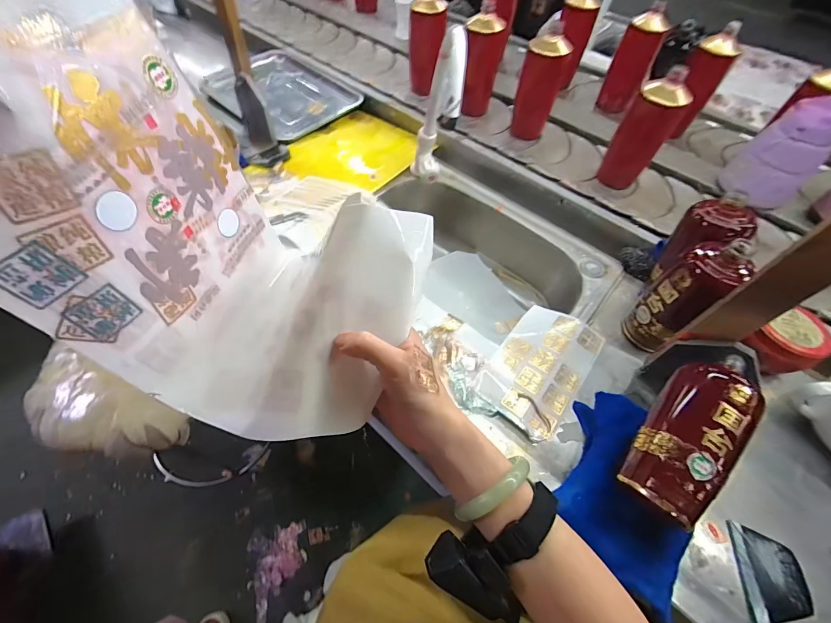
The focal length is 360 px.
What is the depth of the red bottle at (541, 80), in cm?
72.5
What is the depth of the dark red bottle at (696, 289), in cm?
48.0
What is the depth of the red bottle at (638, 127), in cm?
63.8
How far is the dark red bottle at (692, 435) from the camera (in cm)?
36.7
